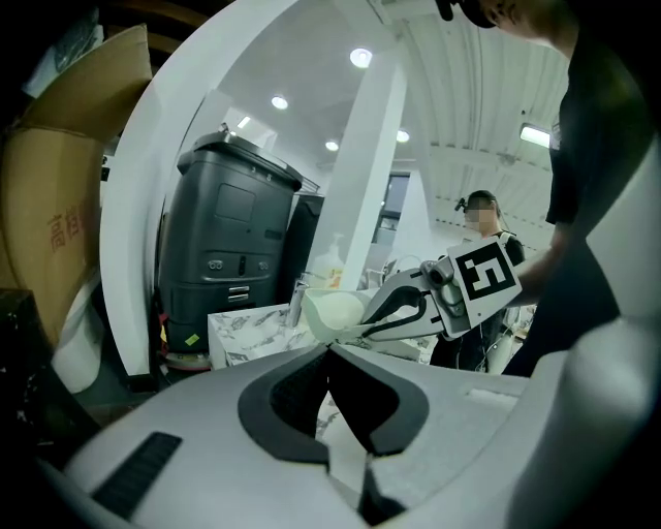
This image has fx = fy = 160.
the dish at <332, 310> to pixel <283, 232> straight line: 0.7 m
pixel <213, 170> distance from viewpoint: 0.4 m
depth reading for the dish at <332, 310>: 0.2 m
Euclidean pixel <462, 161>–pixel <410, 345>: 2.8 m
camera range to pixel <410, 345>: 0.4 m
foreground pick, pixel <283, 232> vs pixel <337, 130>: pixel <283, 232>
